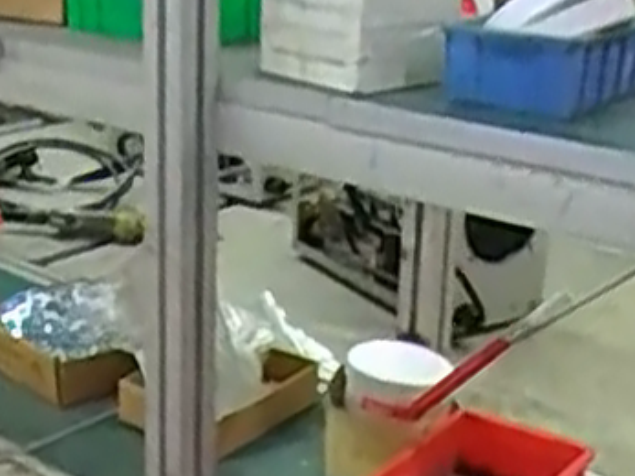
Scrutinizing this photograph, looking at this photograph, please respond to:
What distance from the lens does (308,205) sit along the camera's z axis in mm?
1714

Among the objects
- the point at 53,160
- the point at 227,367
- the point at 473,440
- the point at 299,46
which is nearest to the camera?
the point at 299,46

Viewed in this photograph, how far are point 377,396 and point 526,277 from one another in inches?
16.30

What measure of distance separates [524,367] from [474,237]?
15.7cm

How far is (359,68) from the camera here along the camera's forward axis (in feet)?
2.710

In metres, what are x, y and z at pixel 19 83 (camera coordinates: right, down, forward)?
(-0.262, -0.136, 1.074)

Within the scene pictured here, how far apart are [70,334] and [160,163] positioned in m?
0.474

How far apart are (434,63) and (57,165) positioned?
4.039 ft

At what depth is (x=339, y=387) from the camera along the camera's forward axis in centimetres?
115.5

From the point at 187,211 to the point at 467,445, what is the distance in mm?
351

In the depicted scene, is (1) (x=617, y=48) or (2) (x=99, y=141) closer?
(1) (x=617, y=48)

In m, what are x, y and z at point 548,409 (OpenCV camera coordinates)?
(0.235, 0.174, 1.279)

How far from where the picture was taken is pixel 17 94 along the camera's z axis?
109.5 centimetres

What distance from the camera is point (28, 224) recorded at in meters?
1.791

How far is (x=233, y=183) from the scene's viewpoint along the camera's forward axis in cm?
195.1

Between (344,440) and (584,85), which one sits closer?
(584,85)

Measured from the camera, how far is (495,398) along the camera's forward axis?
1.281 metres

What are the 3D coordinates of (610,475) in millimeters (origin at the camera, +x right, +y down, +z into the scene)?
(269, 218, 1159)

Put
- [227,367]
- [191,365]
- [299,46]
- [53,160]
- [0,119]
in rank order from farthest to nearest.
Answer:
[0,119] > [53,160] > [227,367] > [191,365] > [299,46]

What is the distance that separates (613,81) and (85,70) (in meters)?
0.426

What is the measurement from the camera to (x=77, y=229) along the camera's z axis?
1.799 metres

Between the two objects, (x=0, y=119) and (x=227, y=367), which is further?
(x=0, y=119)

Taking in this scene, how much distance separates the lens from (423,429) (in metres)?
1.119
